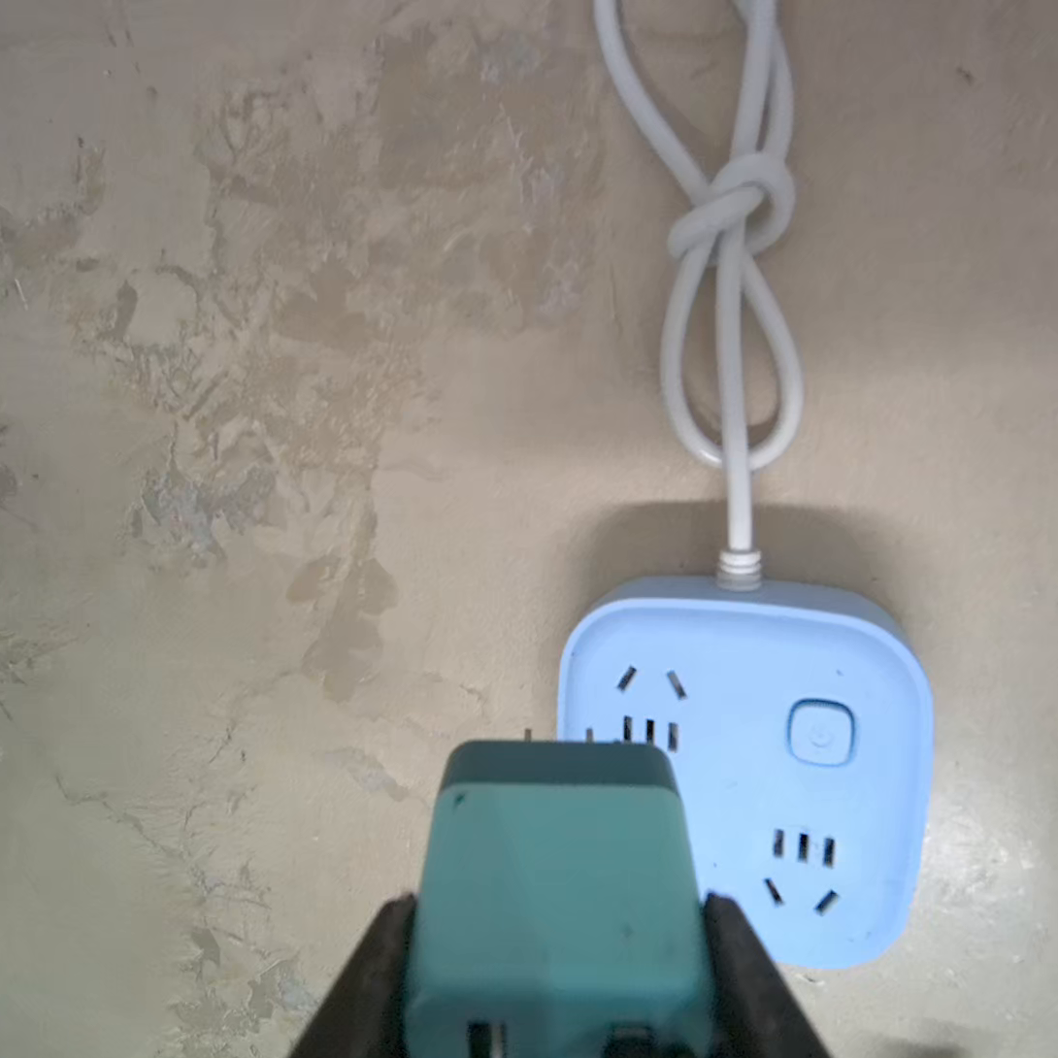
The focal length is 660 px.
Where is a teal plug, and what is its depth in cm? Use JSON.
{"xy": [556, 932], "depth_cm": 8.3}
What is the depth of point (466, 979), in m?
0.078
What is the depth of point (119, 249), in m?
0.244
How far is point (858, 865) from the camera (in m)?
0.172
